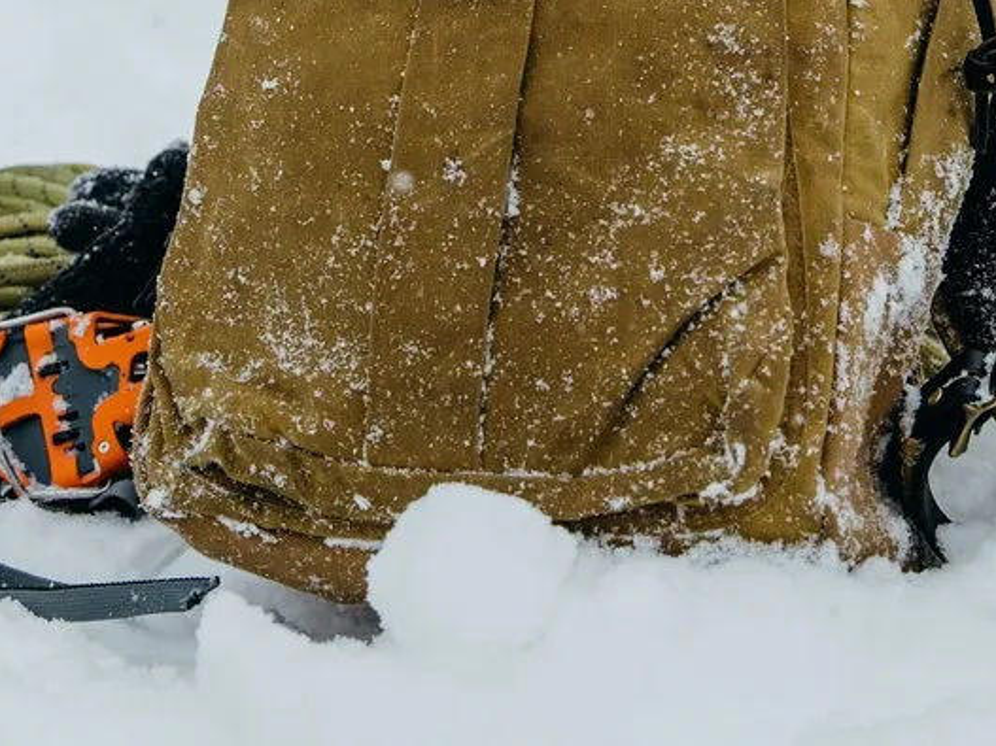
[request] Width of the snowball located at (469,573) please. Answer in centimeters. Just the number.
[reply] 7.6
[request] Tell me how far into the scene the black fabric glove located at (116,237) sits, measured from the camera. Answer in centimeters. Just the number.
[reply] 98.1
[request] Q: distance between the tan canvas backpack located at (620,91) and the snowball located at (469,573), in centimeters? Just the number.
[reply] 18.7
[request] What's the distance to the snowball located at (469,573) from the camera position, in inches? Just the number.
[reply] 28.9
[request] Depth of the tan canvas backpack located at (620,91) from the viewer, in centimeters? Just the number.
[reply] 78.0
